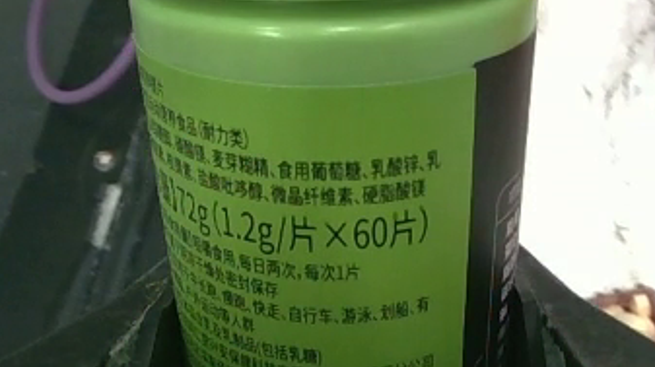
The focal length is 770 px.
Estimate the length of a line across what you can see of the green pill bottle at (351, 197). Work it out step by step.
Physical size ≈ 4.4 cm
Edge pixels: (162, 202), (519, 193)
Size in pixels = sqrt((519 - 162)^2 + (202 - 193)^2) = 357 px
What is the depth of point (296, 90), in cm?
7.5
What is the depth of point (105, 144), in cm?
43.3
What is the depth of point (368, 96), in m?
0.076
